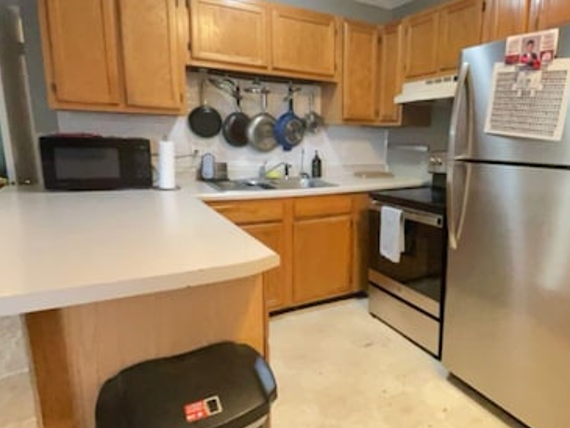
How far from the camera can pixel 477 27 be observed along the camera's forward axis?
2359 millimetres

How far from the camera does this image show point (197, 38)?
2.87 m

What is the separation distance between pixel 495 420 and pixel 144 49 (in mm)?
2885

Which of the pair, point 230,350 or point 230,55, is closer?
point 230,350

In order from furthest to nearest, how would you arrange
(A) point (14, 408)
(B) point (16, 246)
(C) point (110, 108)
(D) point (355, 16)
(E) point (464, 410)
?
(D) point (355, 16)
(C) point (110, 108)
(E) point (464, 410)
(B) point (16, 246)
(A) point (14, 408)

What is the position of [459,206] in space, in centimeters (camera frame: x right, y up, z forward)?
(86, 4, 189)

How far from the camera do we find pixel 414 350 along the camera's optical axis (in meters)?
2.43

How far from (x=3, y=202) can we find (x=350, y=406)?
1859 millimetres

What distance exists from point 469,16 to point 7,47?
110 inches

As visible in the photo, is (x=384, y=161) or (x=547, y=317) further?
(x=384, y=161)

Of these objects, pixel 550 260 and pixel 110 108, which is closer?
pixel 550 260

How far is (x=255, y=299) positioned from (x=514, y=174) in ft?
3.85

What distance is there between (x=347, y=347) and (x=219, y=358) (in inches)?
63.8

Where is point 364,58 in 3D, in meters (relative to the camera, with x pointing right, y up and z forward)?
(0.66, 1.26, 3.27)

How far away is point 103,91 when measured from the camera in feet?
9.04

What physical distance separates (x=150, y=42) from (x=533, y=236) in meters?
2.49

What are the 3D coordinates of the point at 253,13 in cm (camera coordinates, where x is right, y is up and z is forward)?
(-18, 139, 295)

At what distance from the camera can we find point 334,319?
2918mm

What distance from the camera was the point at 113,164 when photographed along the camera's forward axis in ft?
8.36

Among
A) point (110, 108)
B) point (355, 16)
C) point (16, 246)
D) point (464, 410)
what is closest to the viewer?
point (16, 246)

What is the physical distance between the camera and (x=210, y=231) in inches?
55.1

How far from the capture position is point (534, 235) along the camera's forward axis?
59.5 inches

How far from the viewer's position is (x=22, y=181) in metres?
2.96
